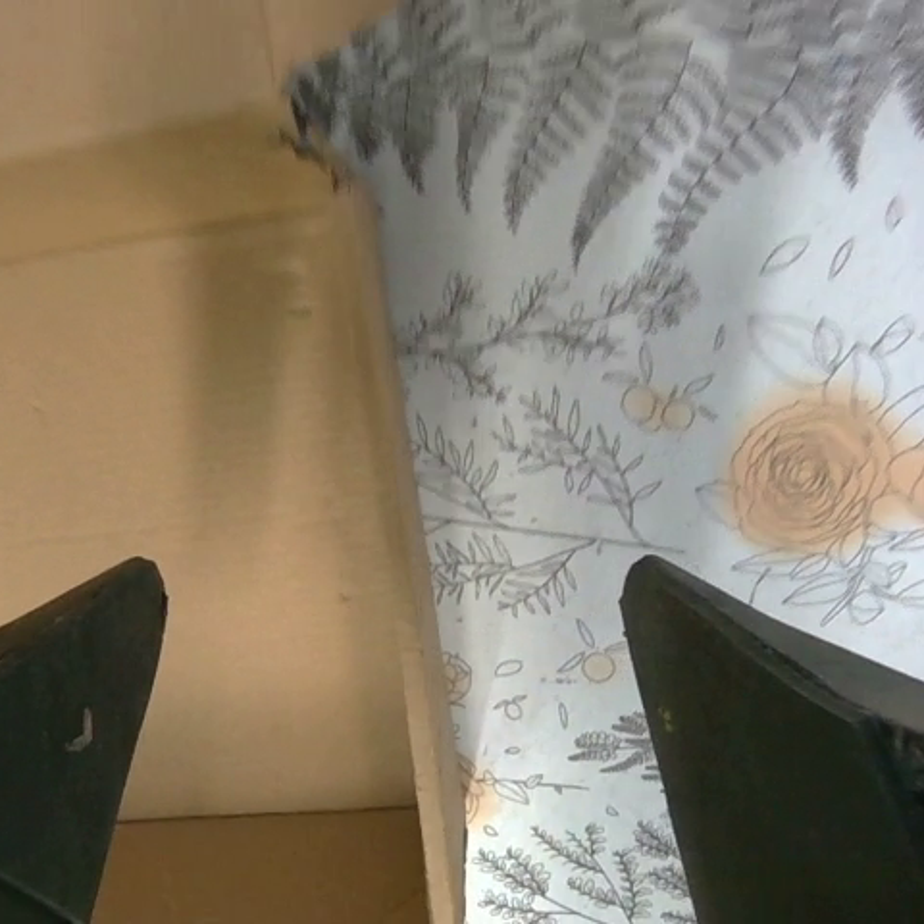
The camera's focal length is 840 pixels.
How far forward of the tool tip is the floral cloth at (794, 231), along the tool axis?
9.2 cm
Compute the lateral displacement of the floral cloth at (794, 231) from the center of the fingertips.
9.7 cm to the right
